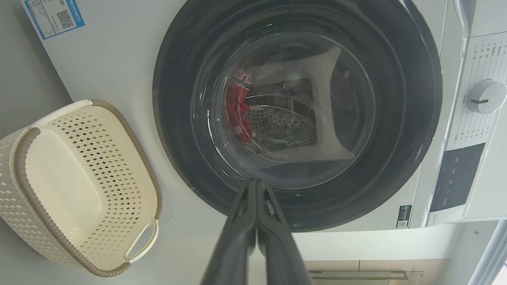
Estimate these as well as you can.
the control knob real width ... 5.1cm.
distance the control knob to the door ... 49.5cm.
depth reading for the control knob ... 33.9cm.
